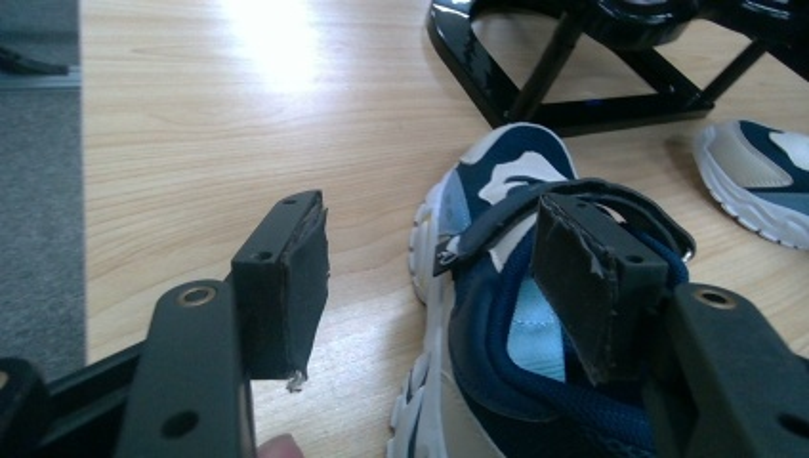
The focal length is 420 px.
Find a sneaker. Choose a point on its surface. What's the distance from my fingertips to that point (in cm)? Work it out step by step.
Where the fingertips would meet: at (422, 211), depth ≈ 10.8 cm
Sneaker: at (750, 157), depth ≈ 31.5 cm
Ahead = object depth − fingertip depth = 31.5 − 10.8 = 20.7 cm
Right of the fingertips ≈ 26.1 cm
Down from the fingertips ≈ -5.0 cm
Total distance = √(ahead² + right² + down²) = √(20.7² + 26.1² + (-5.0)²) = 33.7 cm
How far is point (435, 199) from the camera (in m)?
0.224
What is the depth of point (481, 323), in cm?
12.5
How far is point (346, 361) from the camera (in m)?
0.184
